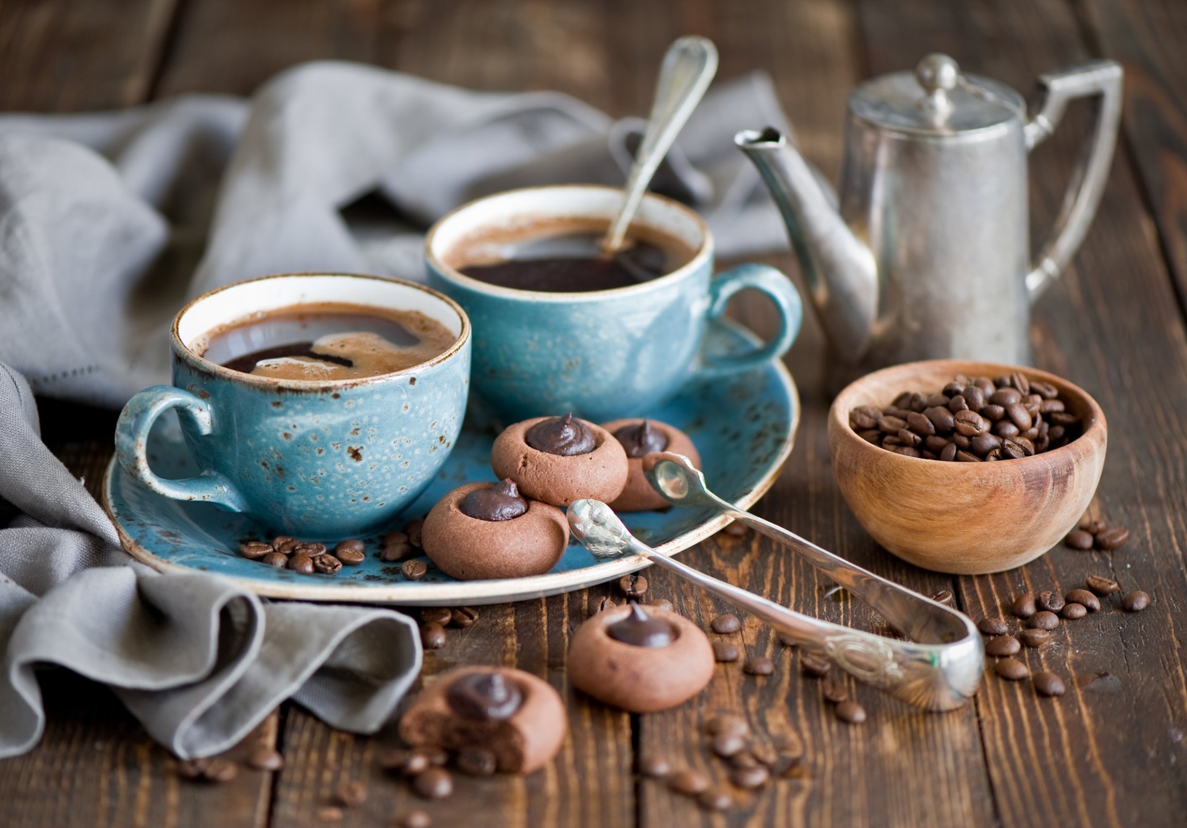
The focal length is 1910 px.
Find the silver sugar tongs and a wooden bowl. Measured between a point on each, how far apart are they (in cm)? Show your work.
Silver sugar tongs: at (850, 648), depth ≈ 49.8 cm
Wooden bowl: at (964, 490), depth ≈ 53.3 cm
Difference in the image plane ≈ 5.4 cm
Depth difference = 53.3 - 49.8 = 3.5 cm
Straight-line distance = √(difference in the image plane² + depth difference²) = √(5.4² + 3.5²) = 6.4 cm
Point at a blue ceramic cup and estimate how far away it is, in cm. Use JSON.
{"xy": [593, 324], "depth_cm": 59.3}
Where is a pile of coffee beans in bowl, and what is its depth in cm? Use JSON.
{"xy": [972, 421], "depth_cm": 54.6}
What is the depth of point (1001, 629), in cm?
52.8
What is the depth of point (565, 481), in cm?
54.5
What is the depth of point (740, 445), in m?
0.614
